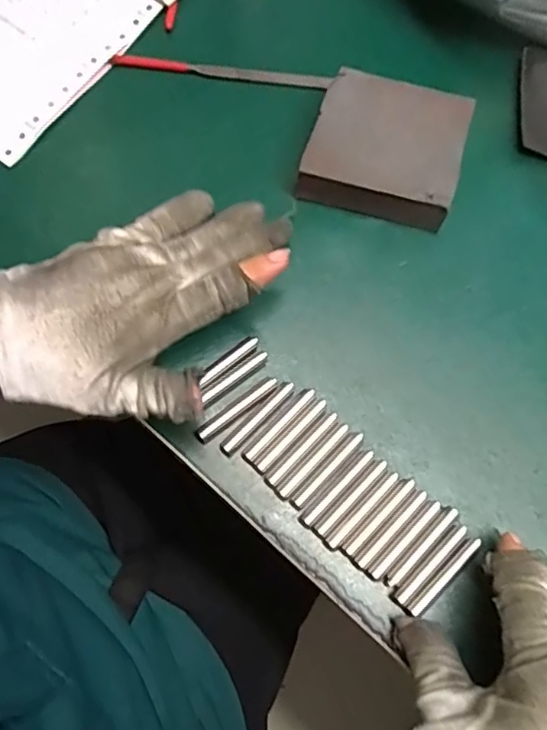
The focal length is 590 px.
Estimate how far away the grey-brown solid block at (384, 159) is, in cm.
32.5
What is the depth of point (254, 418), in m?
0.296
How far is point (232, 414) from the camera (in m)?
0.297
